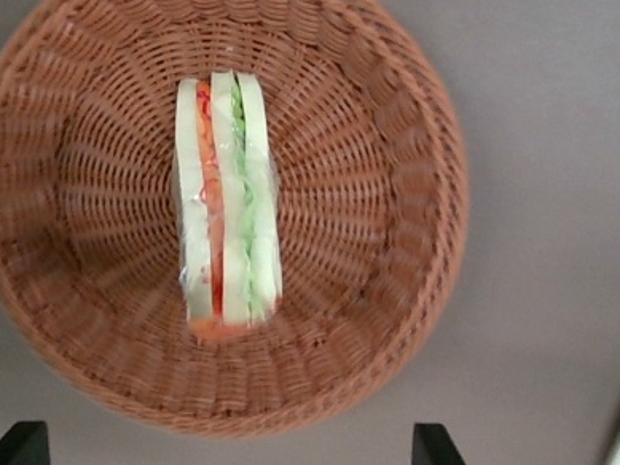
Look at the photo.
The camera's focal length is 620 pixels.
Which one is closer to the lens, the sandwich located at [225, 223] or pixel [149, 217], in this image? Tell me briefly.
The sandwich located at [225, 223] is nearer the lens.
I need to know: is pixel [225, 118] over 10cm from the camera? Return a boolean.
true
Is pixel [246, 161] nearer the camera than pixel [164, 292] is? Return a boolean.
true
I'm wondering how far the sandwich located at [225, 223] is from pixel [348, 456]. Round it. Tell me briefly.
I'd say 23cm.
